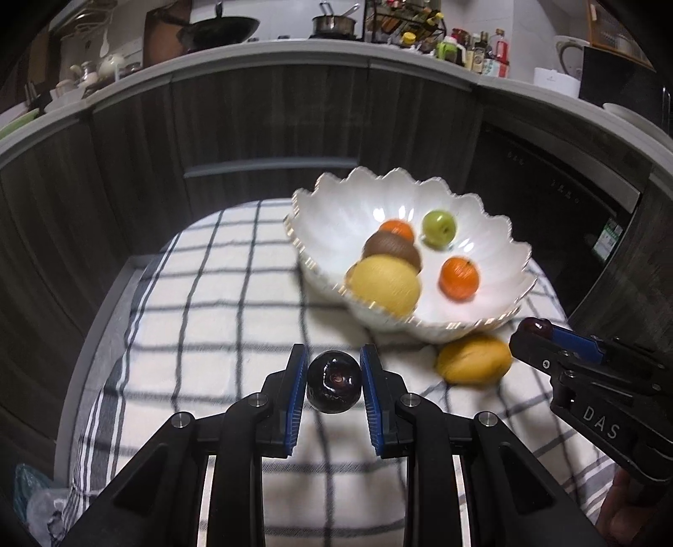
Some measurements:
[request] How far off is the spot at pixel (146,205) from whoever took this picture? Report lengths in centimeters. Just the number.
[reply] 74.6
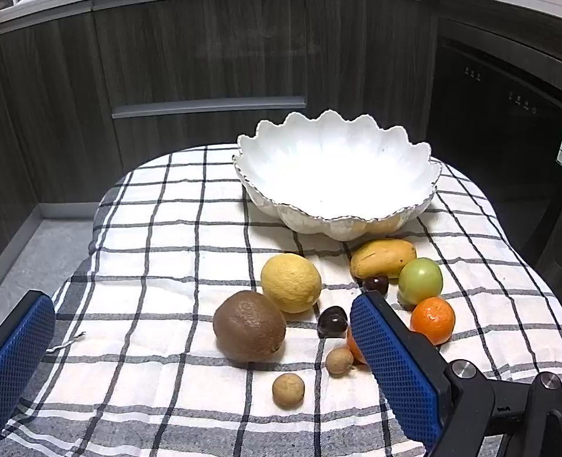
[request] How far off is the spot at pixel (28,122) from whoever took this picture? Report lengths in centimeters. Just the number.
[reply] 92.4
